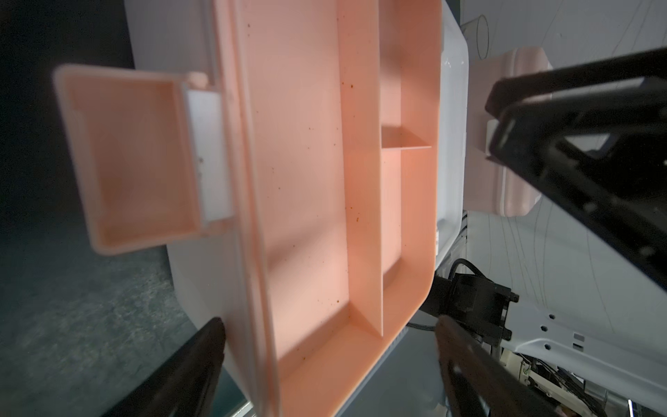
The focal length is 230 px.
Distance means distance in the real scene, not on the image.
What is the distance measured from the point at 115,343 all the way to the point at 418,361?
50.3cm

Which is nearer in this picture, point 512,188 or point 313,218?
point 313,218

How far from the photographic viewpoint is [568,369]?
0.265 m

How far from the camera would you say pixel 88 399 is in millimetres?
148

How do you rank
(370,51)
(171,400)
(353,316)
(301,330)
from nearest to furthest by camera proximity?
(171,400) → (370,51) → (301,330) → (353,316)

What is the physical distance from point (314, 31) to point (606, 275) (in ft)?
2.223

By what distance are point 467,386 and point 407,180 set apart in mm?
133

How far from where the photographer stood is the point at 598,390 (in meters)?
0.257

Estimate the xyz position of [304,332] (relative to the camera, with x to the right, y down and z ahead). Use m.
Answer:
(-0.016, 0.077, 0.147)

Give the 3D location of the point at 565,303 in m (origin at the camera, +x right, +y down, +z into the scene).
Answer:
(0.516, 0.208, 0.510)

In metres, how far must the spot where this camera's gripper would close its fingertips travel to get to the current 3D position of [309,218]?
0.058

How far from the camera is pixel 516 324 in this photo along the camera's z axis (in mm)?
303

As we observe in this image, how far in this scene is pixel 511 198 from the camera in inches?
12.63

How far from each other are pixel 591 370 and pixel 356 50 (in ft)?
1.272

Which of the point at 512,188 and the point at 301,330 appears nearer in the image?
the point at 301,330

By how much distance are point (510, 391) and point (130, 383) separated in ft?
0.733

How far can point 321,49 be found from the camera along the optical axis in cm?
12.0

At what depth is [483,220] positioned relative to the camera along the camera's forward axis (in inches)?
23.23

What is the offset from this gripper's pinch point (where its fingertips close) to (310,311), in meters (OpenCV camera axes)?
(-0.013, 0.014, 0.053)

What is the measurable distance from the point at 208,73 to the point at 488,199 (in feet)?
1.252

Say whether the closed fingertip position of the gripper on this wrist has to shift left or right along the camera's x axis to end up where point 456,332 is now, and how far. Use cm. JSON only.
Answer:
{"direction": "right", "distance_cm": 4.5}

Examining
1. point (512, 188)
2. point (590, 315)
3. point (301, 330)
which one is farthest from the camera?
point (590, 315)

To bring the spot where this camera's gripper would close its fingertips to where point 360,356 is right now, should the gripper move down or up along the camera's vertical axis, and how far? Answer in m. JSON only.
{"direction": "down", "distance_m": 0.043}

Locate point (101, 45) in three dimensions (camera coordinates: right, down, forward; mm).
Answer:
(-135, -87, 137)

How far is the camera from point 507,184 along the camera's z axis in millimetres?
320

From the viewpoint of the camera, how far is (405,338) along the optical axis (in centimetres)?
42.2

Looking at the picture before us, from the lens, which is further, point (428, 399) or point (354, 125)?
point (428, 399)
